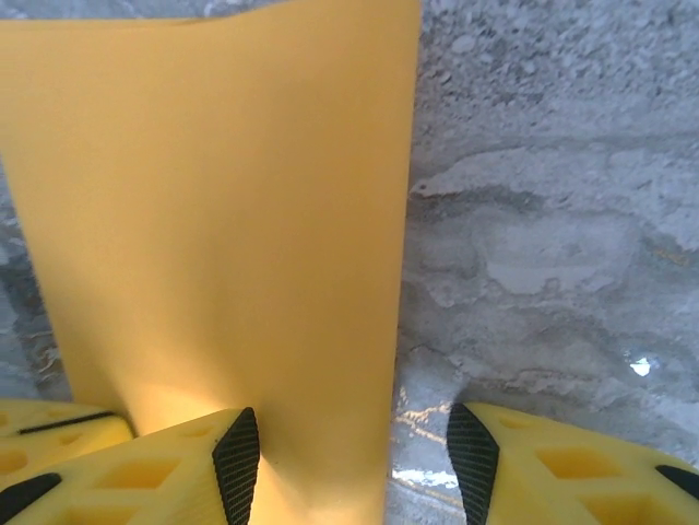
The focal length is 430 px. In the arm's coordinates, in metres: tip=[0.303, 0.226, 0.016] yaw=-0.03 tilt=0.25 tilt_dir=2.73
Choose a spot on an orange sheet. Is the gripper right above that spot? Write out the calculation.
Orange sheet: at (208, 170)
Going straight down, the gripper lands at: (357, 418)
Offset right in the image ~ -0.028 m
Offset up in the image ~ 0.054 m
Image right, in the arm's axes = (cos(yaw), sin(yaw)) = (cos(-0.03), sin(-0.03)) = (1.000, -0.030)
Image up, in the arm's axes = (-sin(yaw), cos(yaw)) = (0.030, 1.000)
Move = offset right * image right + offset up * image up = -0.028 * (1.000, -0.030) + 0.054 * (0.030, 1.000) = (-0.026, 0.055) m
Goal = tip + move = (0.303, 0.226) + (-0.026, 0.055) = (0.277, 0.281) m
Distance to move = sqrt((-0.026)**2 + 0.055**2) = 0.061 m
Lined up (within 0.02 m)? 0.061 >= 0.02, so no
